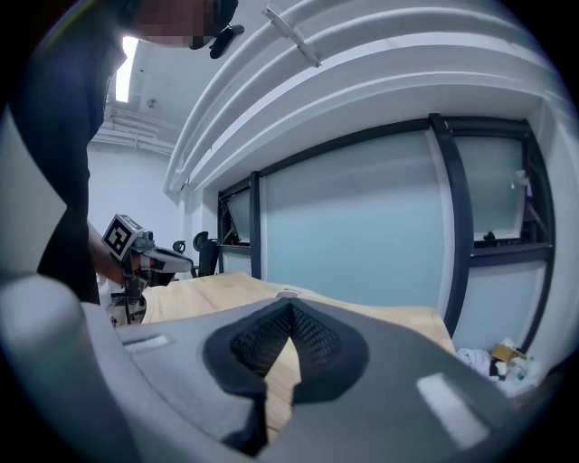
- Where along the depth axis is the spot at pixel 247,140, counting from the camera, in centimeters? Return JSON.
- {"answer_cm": 120.7}
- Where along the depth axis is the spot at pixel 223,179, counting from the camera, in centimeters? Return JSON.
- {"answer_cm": 164.8}
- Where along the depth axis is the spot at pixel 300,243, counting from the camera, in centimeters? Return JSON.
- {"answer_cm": 125.0}
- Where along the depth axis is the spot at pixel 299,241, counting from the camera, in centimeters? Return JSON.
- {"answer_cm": 125.7}
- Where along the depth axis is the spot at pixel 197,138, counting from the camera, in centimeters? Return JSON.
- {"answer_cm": 149.6}
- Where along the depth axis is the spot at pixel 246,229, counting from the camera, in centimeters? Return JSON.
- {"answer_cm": 205.8}
